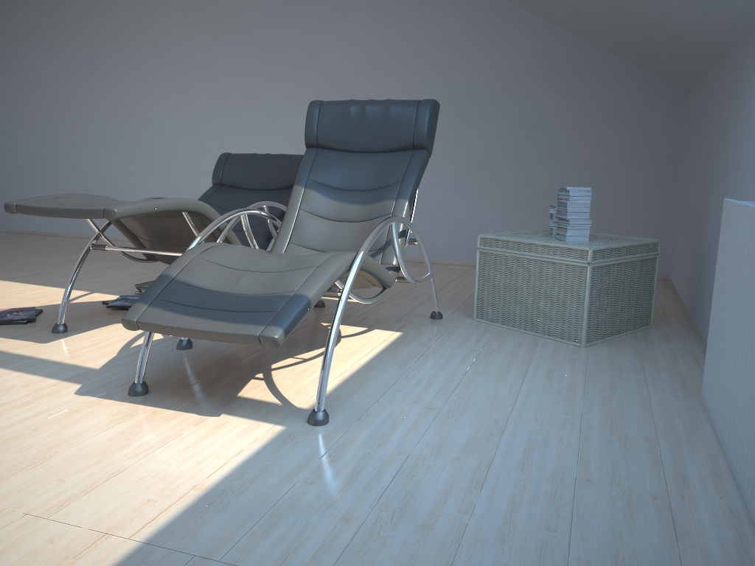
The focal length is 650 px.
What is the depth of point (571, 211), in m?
3.490
